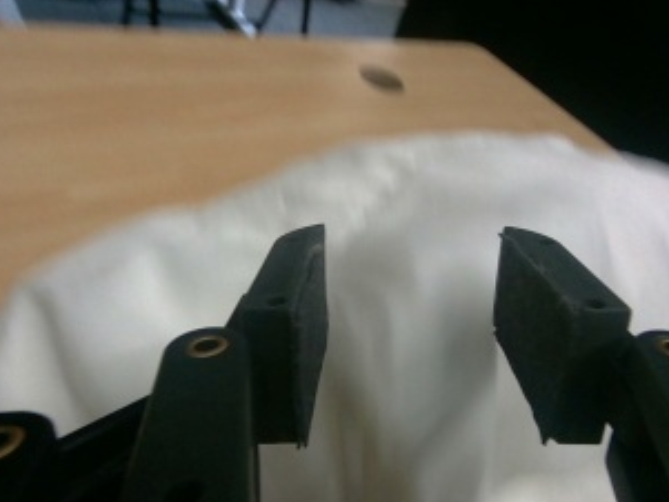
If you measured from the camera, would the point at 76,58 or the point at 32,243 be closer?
point at 32,243
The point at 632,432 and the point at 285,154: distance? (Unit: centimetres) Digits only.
32.1
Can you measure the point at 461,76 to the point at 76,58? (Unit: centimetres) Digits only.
40.5
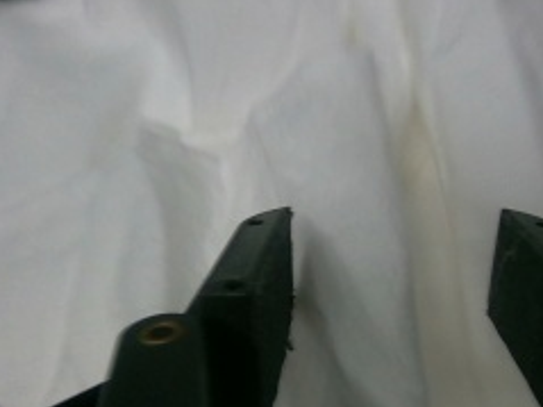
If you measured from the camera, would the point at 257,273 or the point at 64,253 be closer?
point at 257,273
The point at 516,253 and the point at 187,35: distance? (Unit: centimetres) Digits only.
18.2
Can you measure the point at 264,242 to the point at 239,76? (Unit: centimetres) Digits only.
13.4
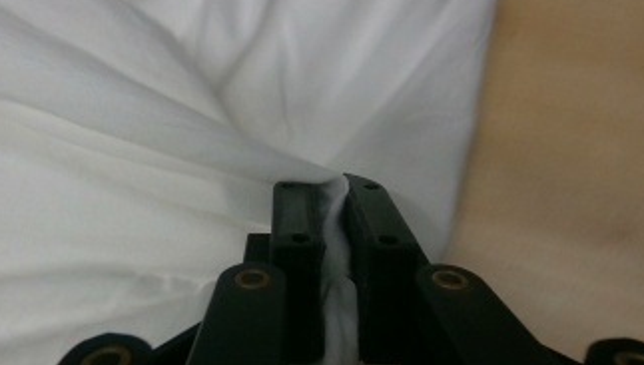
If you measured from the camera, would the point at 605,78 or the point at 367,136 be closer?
point at 367,136
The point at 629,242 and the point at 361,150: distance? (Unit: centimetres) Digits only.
7.8
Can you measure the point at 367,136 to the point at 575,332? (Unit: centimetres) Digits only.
7.3
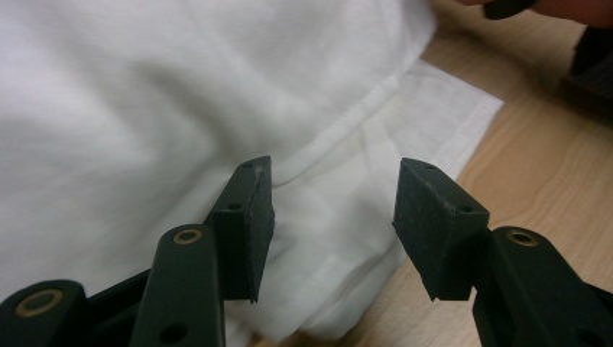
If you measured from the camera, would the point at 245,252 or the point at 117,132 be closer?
point at 245,252
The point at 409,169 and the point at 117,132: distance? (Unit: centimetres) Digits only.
12.6
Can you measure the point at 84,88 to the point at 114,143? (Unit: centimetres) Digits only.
2.8
